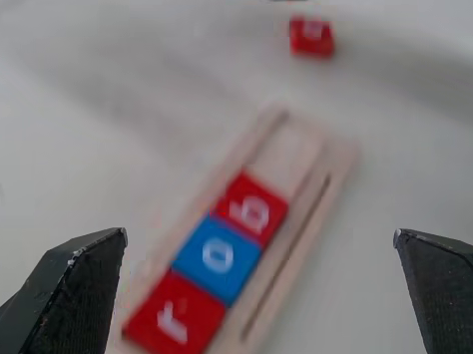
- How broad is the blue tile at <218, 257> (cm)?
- 3.2 centimetres
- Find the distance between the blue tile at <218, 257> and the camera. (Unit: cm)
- 18.0 centimetres
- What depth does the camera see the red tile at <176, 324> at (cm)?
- 16.2 centimetres
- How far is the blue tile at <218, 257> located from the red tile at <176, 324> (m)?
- 0.036 metres
